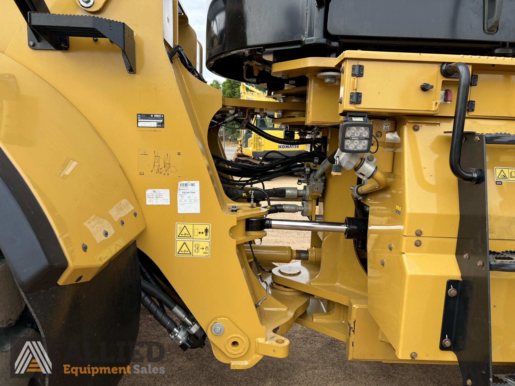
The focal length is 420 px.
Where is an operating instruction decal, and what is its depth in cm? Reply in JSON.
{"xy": [159, 162], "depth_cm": 176.6}
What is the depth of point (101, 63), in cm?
167.3
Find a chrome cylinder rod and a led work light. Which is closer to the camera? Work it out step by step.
Chrome cylinder rod: pixel (306, 225), depth: about 226.4 cm
Led work light: pixel (355, 133), depth: about 161.7 cm
Comparison: 161.7 < 226.4
Closer: led work light
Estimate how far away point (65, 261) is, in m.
1.313
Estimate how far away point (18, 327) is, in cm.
139.6
